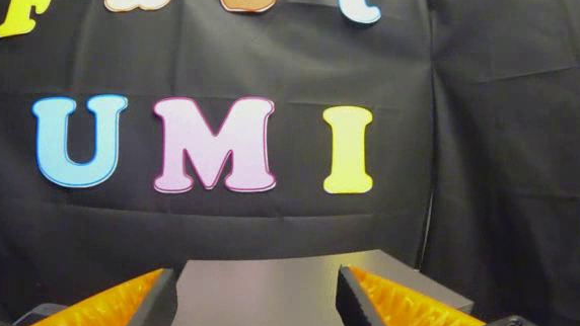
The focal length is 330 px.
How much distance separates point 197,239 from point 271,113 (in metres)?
0.487

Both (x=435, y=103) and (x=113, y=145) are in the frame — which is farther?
(x=435, y=103)

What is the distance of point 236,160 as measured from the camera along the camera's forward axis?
0.966 metres

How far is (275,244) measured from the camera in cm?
98.3

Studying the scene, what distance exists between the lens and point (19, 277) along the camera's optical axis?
791 millimetres

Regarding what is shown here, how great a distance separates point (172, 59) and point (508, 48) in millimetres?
1037

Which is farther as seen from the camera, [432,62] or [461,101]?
[432,62]

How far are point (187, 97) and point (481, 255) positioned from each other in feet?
3.495

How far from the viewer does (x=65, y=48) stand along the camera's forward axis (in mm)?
844

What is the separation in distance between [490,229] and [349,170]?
50.2cm

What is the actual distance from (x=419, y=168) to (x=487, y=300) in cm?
56.7

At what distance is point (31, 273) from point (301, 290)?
0.969 m

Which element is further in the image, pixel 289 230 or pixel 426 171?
pixel 426 171

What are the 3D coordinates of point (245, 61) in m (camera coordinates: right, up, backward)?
(-0.134, 0.363, -0.983)

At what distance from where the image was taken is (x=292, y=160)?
999mm

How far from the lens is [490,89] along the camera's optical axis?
2.860 feet

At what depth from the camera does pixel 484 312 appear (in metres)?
0.805

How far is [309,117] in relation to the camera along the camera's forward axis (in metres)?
1.013

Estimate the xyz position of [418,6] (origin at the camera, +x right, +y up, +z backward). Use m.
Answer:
(0.519, 0.686, -1.095)

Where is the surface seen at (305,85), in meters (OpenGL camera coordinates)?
(0.052, 0.278, -1.016)

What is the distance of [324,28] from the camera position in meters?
1.032
